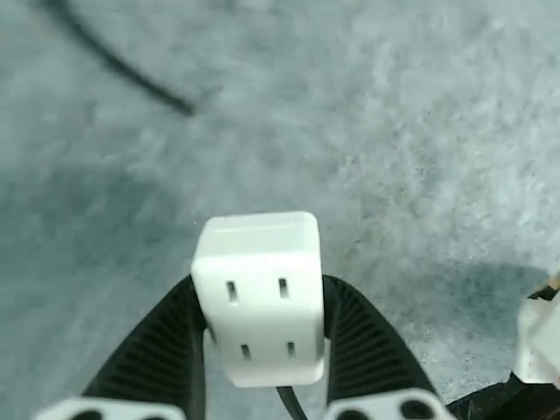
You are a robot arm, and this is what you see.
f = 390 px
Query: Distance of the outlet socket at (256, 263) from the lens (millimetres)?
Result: 97 millimetres
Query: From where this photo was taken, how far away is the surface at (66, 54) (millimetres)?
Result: 120 millimetres
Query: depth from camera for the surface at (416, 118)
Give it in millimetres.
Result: 154 millimetres
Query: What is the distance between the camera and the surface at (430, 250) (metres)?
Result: 0.188 metres
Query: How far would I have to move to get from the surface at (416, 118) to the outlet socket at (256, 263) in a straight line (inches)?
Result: 3.7 inches
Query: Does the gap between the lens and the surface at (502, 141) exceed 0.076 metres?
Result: yes
